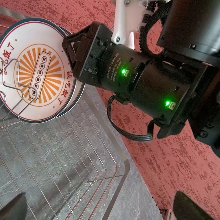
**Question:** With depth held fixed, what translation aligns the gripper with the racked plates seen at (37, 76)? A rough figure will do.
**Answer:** Left by 0.12 metres and up by 0.02 metres

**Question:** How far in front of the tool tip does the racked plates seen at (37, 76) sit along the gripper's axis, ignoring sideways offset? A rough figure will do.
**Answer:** 0.23 metres

